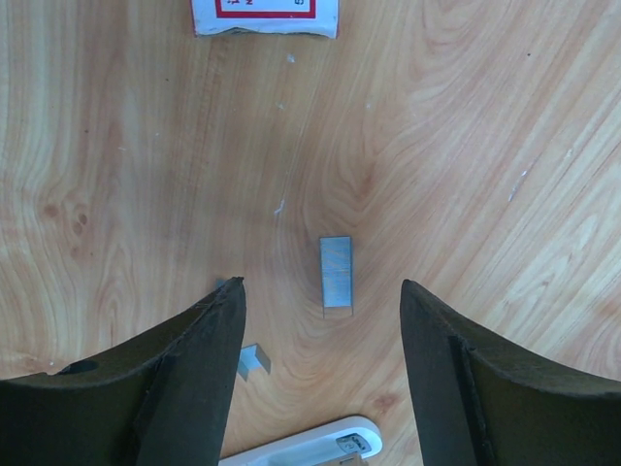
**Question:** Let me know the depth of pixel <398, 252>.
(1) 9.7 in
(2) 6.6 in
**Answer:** (2) 6.6 in

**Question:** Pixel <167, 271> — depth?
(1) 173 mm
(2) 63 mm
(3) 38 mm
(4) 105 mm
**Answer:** (1) 173 mm

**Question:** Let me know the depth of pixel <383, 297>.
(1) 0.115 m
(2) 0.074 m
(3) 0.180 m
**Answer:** (3) 0.180 m

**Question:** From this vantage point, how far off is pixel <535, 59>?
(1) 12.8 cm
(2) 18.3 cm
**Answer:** (1) 12.8 cm

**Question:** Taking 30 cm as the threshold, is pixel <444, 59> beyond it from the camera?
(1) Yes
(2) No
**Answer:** (2) No

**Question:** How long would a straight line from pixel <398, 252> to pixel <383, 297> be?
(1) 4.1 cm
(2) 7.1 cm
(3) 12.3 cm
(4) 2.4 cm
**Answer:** (4) 2.4 cm

